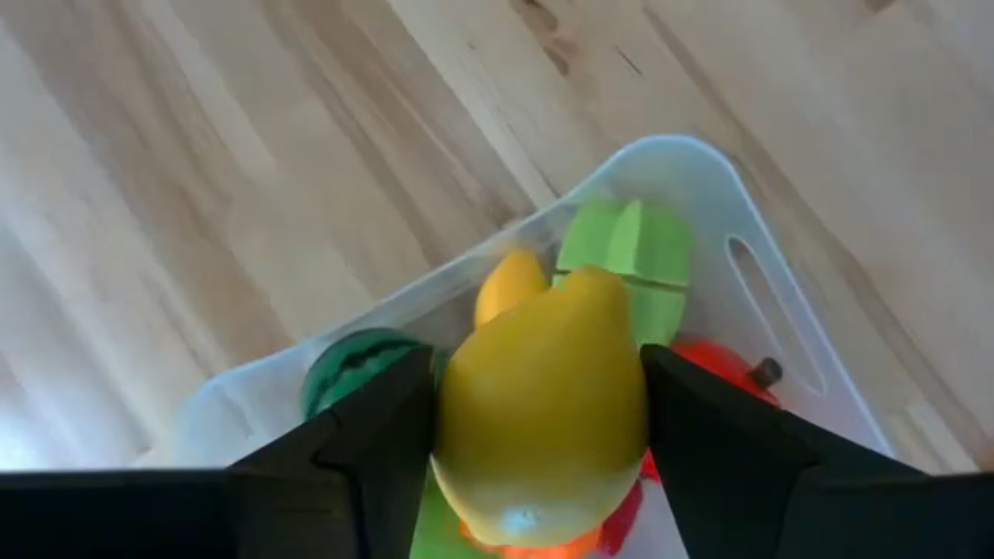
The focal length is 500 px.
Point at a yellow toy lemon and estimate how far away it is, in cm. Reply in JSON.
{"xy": [544, 409], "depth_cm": 8.7}
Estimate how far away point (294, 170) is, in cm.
25.4
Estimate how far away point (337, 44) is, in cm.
25.0
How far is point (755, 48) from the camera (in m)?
0.227
